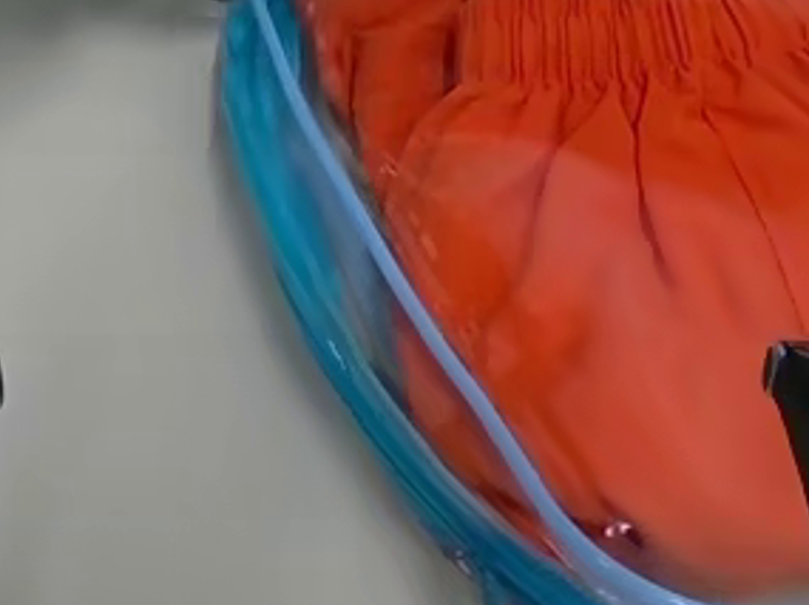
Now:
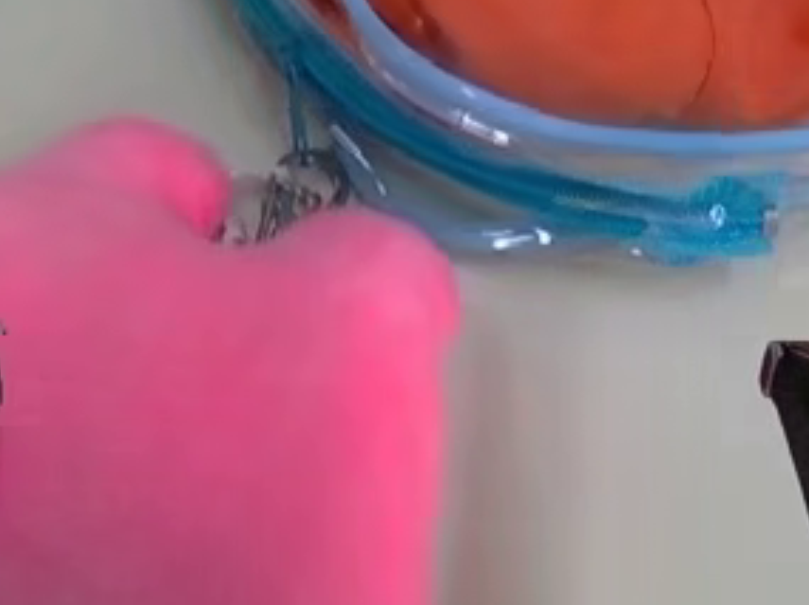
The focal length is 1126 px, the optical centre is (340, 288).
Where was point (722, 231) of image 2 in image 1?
out of view
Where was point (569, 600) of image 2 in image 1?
out of view
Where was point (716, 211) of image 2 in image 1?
out of view
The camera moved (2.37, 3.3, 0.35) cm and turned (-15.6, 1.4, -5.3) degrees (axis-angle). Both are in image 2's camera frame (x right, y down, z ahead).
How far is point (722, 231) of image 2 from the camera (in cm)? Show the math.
Same point in image 1: out of view, so can't triangulate
Depth ~ 19.2 cm
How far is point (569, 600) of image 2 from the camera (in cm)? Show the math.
Same point in image 1: out of view, so can't triangulate
Depth ~ 17.0 cm
